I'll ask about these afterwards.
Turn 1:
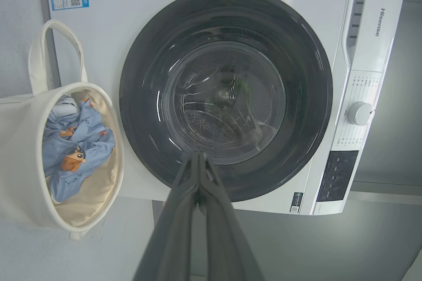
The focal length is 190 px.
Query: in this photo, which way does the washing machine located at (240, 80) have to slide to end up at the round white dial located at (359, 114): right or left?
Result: Right
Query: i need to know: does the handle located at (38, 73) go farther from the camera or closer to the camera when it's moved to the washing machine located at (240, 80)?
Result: Farther
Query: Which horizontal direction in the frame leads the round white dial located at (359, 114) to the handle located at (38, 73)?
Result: Left
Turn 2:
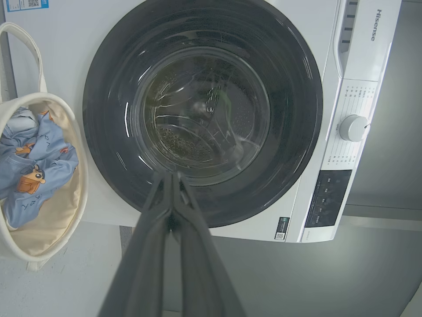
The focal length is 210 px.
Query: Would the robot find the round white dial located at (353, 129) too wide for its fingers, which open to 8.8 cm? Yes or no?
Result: No
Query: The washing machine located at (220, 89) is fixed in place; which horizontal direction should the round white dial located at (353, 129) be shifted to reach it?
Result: Left
